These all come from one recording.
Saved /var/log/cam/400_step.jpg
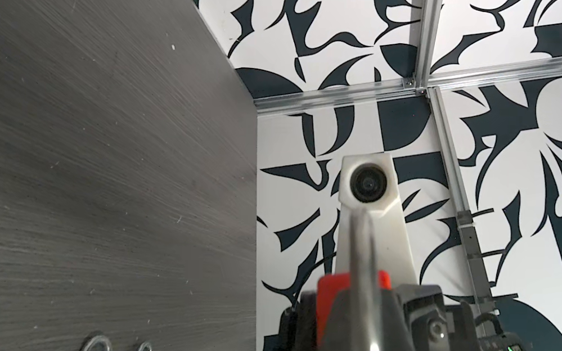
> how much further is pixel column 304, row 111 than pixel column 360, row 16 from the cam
273 millimeters behind.
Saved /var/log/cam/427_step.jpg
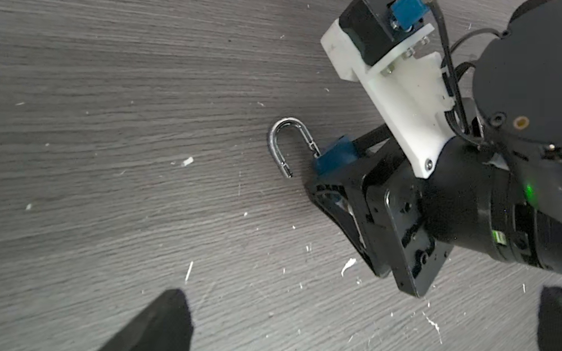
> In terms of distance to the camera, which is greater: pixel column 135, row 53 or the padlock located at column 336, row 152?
It would be the padlock located at column 336, row 152.
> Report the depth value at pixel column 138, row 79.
237 millimeters.
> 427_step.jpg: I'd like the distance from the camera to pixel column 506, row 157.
Pixel column 506, row 157 sits about 113 millimeters away.
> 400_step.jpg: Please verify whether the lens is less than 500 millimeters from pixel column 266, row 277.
no
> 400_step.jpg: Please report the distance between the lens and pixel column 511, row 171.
I'd say 800 millimeters.
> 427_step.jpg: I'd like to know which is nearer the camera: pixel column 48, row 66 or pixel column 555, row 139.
Looks like pixel column 555, row 139.
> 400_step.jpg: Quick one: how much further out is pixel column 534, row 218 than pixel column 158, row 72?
Roughly 273 millimeters farther from the camera.
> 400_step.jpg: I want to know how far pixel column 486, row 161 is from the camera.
I'd say 820 millimeters.
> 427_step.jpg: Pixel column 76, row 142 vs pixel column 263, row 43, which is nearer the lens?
That would be pixel column 76, row 142.
